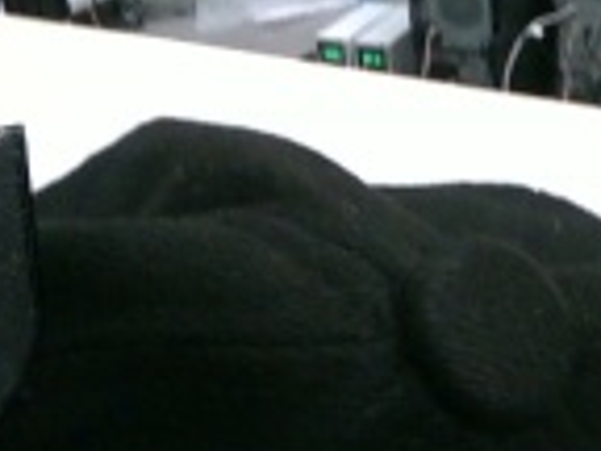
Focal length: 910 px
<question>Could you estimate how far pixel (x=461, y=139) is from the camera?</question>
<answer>approx. 35.6 cm</answer>
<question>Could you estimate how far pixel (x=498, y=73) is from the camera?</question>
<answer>approx. 160.9 cm</answer>
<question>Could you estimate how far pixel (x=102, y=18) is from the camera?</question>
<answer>approx. 242.8 cm</answer>
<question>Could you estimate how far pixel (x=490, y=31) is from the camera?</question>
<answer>approx. 154.4 cm</answer>
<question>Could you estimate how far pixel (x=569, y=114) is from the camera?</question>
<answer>approx. 36.4 cm</answer>
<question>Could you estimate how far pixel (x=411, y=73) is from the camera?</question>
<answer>approx. 176.5 cm</answer>
